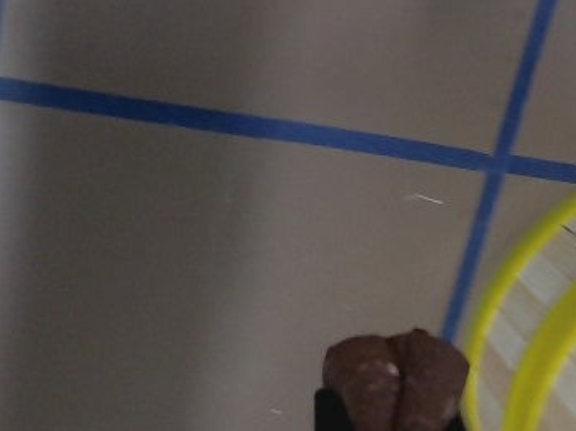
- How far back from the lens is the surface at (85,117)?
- 0.337 metres
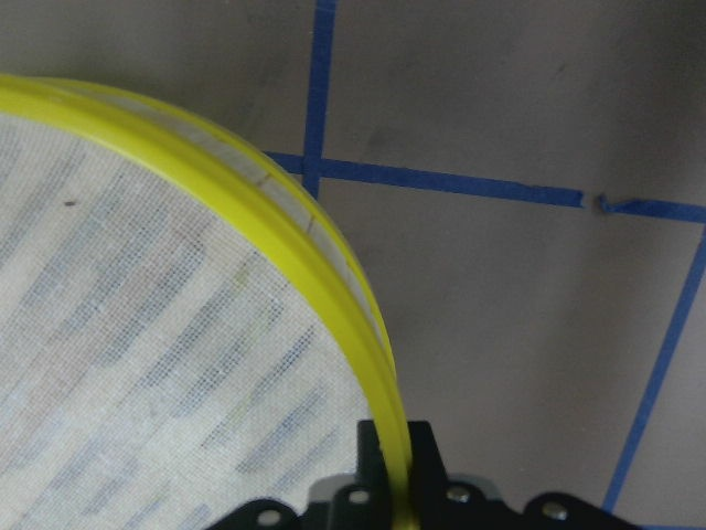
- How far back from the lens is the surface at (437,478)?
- 0.121 metres
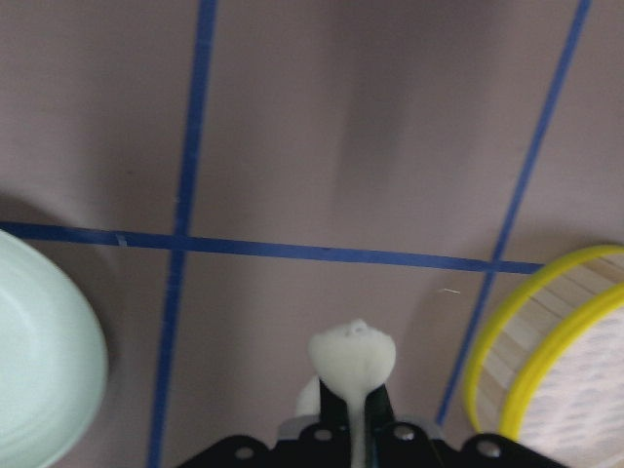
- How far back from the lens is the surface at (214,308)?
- 0.313 metres
